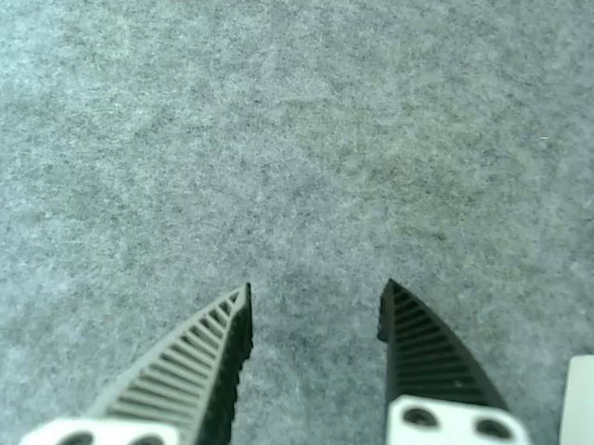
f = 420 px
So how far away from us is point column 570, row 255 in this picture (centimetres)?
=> I'd say 18.7 centimetres.
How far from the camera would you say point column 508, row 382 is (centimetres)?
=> That's 17.0 centimetres.
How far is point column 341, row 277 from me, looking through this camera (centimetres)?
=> Roughly 17.5 centimetres.
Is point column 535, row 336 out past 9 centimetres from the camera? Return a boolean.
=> true
